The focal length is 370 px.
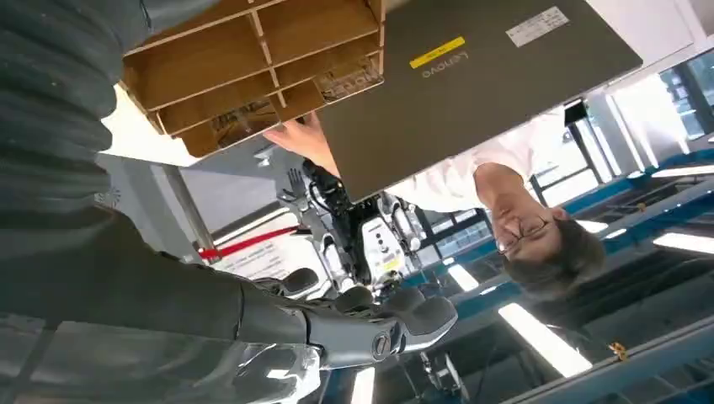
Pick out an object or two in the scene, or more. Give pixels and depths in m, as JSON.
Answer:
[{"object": "wooden divider box", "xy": [252, 59], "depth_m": 0.287}]

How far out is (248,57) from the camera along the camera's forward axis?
0.940 feet

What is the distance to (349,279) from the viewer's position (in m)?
2.201

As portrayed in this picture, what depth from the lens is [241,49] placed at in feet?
0.941
